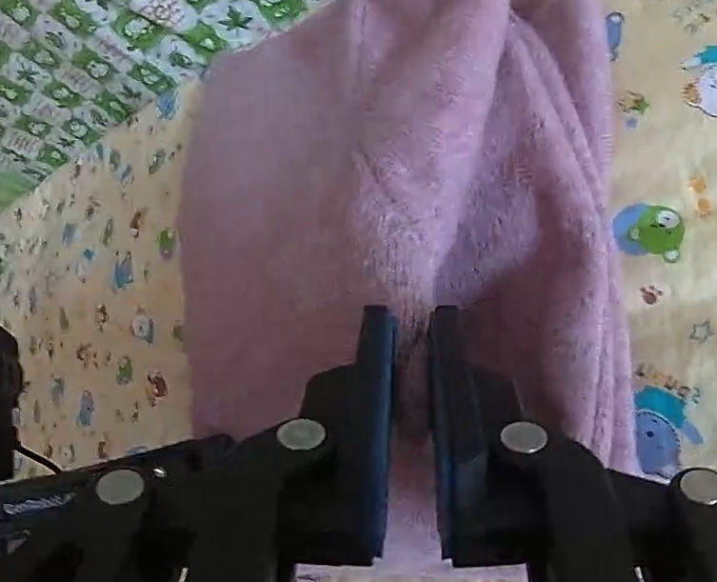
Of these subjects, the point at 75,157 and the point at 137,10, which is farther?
the point at 75,157

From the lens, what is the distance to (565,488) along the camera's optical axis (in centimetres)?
7.3

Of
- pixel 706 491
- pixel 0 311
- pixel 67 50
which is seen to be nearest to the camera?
pixel 706 491

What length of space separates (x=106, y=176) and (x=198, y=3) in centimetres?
21.5

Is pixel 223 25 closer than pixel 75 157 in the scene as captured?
Yes

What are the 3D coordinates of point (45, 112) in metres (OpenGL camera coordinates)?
(-0.339, 0.172, -0.541)

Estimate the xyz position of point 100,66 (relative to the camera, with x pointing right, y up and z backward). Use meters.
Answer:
(-0.238, 0.191, -0.465)

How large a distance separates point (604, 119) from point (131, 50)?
1.309ft

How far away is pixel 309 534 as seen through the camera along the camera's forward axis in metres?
0.075

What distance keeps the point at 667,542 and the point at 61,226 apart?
0.643m

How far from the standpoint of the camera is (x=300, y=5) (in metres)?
0.391

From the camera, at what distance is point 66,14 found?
15.77 inches

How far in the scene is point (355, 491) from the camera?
0.262 ft

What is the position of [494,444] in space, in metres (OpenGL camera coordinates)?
(0.020, -0.023, -0.084)

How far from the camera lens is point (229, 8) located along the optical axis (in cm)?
39.8

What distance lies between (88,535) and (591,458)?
0.229ft

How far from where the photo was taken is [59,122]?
1.834ft

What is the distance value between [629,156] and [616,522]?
175 millimetres

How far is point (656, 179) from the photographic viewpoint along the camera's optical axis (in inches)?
7.73

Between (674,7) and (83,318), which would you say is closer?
(674,7)

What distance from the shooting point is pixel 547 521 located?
0.225 feet

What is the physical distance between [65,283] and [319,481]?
1.778 feet

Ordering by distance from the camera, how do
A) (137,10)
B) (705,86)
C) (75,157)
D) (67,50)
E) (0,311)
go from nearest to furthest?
(705,86), (137,10), (67,50), (75,157), (0,311)
